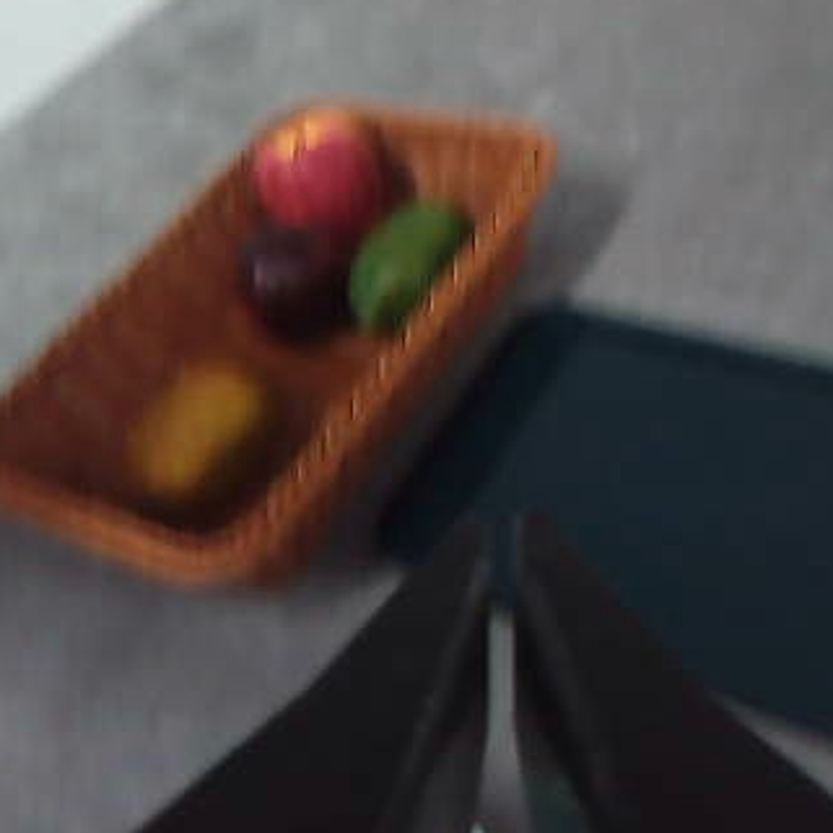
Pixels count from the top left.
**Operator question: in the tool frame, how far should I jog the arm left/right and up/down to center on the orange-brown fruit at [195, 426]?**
left: 5.3 inches, down: 7.2 inches

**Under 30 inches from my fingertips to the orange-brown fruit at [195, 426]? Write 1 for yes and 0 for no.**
1

